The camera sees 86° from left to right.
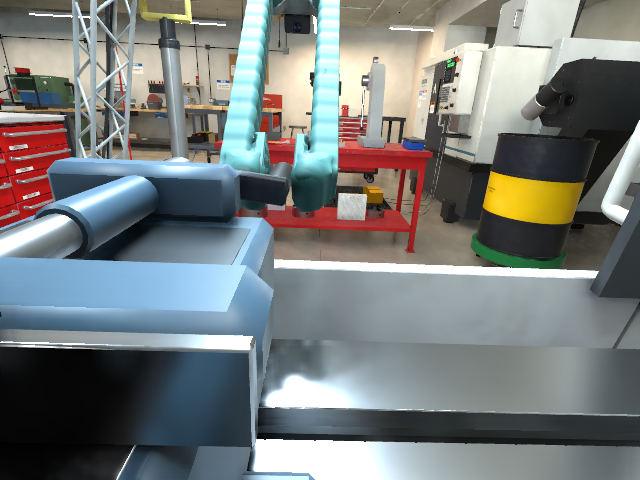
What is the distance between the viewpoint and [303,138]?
0.25 m

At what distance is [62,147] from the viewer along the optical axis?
1995 mm

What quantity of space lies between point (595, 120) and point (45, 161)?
3.21 m

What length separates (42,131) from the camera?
1793 millimetres

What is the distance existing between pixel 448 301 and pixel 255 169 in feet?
1.51

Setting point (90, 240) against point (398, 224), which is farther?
point (398, 224)

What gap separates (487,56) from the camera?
9.637 feet

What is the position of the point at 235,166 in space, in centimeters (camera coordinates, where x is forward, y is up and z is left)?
(22.7, 4.9, 5.6)

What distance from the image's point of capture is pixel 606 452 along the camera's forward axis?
0.484 feet

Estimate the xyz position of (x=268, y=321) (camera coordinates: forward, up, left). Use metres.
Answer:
(0.073, -0.017, 0.011)

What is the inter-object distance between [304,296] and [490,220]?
2271mm

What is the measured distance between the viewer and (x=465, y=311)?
0.59 meters

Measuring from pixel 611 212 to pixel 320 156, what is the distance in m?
0.59

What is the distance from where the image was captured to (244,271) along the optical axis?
0.08 meters

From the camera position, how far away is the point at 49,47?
7.57 metres

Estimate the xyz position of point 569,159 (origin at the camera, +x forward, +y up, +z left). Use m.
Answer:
(2.083, 0.491, -1.522)

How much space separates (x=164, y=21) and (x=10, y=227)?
41.45 inches

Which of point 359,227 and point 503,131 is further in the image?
point 503,131

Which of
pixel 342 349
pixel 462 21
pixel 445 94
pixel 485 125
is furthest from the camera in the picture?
pixel 462 21

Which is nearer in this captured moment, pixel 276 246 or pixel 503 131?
pixel 276 246

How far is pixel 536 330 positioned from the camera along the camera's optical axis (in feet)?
2.00

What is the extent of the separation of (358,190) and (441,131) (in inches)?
56.84

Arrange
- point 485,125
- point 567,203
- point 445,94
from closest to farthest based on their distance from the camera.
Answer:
point 567,203, point 485,125, point 445,94
